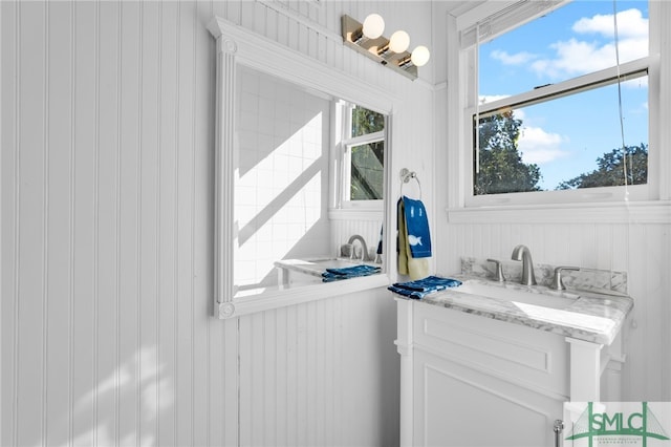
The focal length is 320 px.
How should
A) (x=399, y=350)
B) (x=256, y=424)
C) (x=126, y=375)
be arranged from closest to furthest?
(x=126, y=375), (x=256, y=424), (x=399, y=350)

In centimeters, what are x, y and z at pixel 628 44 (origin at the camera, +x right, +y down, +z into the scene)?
(110, -67, 122)

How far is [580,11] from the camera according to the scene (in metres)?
1.33

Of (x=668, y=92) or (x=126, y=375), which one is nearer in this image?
(x=126, y=375)

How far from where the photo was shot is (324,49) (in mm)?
1266

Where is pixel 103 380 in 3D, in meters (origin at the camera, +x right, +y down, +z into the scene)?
(-0.59, 0.40, 0.82)

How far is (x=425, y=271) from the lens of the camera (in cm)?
158

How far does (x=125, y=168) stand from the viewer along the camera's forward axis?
0.84 metres

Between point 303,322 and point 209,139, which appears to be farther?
point 303,322

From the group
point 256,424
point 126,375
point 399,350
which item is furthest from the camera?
point 399,350

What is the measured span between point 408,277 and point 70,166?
134 centimetres

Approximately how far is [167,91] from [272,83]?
34 centimetres

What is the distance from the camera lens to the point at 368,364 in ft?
4.87

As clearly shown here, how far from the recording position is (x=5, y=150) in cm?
70

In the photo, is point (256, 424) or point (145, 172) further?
point (256, 424)

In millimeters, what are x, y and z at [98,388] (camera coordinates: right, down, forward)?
(-595, 414, 814)

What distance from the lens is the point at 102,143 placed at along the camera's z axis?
81 centimetres

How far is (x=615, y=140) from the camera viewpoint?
126 cm

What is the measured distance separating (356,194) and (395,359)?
86 cm

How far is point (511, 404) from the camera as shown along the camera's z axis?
1.06 metres

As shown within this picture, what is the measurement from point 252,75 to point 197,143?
0.29 m

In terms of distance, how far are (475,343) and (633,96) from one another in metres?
1.10

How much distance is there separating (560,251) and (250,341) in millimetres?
1289
